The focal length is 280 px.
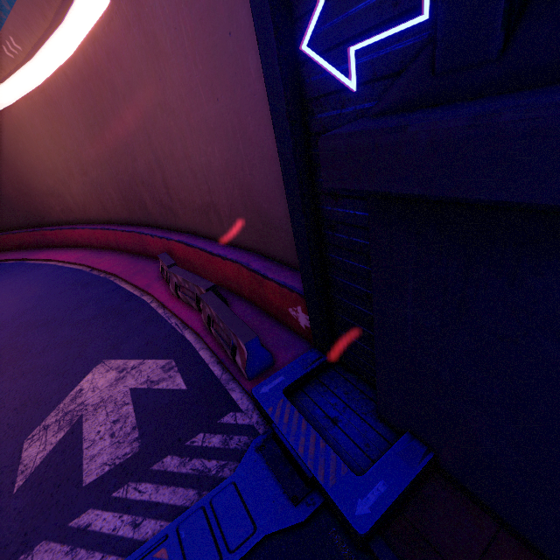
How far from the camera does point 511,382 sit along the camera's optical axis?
223 cm

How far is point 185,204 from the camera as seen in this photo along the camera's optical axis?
9555 millimetres

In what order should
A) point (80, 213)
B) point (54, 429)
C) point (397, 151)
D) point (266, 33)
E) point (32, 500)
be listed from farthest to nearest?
point (80, 213), point (54, 429), point (32, 500), point (266, 33), point (397, 151)

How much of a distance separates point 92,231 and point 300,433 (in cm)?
1639

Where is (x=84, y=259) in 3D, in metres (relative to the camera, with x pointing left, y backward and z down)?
(10.38, -14.87, -1.09)

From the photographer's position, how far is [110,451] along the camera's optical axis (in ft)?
16.0

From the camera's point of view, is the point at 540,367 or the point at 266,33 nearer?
the point at 540,367

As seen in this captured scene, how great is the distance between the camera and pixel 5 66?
12039 mm

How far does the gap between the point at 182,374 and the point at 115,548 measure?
2.86 meters

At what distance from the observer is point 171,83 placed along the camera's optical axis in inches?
266

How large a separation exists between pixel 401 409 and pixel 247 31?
594 centimetres

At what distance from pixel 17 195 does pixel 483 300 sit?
2525cm

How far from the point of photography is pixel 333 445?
13.1ft

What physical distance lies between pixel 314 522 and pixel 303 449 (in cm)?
79

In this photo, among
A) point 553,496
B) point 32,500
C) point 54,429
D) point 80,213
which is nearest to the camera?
point 553,496

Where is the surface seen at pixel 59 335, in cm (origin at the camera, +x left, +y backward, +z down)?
(683, -870, 173)

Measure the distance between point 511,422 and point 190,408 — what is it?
486 cm

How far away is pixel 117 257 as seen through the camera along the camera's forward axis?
14.0 m

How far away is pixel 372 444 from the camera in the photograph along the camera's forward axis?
3920 mm

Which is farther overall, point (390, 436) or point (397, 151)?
point (390, 436)

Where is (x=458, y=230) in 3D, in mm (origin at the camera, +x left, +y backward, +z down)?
(-1319, -2074, -366)

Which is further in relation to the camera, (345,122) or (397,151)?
(345,122)

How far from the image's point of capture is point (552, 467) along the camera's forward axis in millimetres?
2250
